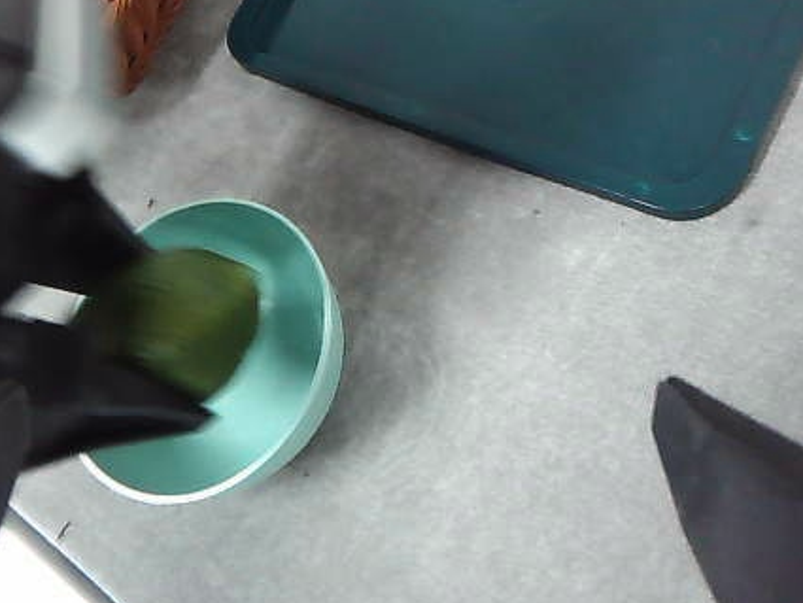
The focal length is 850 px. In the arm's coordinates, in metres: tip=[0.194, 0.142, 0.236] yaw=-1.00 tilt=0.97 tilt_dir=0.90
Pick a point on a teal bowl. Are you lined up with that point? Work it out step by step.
Teal bowl: pixel (273, 403)
Going straight down, the gripper lands at: (600, 576)
Offset right in the image ≈ -0.118 m
Offset up in the image ≈ 0.068 m
Image right, in the arm's axes = (cos(yaw), sin(yaw)) = (cos(-1.00), sin(-1.00)) = (0.540, -0.841)
Image up, in the arm's axes = (-sin(yaw), cos(yaw)) = (0.841, 0.540)
Move = offset right * image right + offset up * image up = -0.118 * (0.540, -0.841) + 0.068 * (0.841, 0.540) = (-0.007, 0.136) m
Target = tip + move = (0.194, 0.142) + (-0.007, 0.136) = (0.187, 0.278) m
Distance to move = sqrt((-0.007)^2 + 0.136^2) = 0.136 m
Lined up (within 0.02 m)? 0.136 >= 0.02, so no
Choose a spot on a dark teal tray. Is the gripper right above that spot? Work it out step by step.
Dark teal tray: pixel (592, 19)
Going straight down, the gripper lands at: (600, 576)
Offset right in the image ≈ 0.032 m
Offset up in the image ≈ 0.224 m
Image right, in the arm's axes = (cos(yaw), sin(yaw)) = (cos(-1.00), sin(-1.00)) = (0.540, -0.841)
Image up, in the arm's axes = (-sin(yaw), cos(yaw)) = (0.841, 0.540)
Move = offset right * image right + offset up * image up = 0.032 * (0.540, -0.841) + 0.224 * (0.841, 0.540) = (0.206, 0.094) m
Target = tip + move = (0.194, 0.142) + (0.206, 0.094) = (0.400, 0.236) m
Distance to move = sqrt(0.206^2 + 0.094^2) = 0.226 m
Lined up (within 0.02 m)? 0.226 >= 0.02, so no
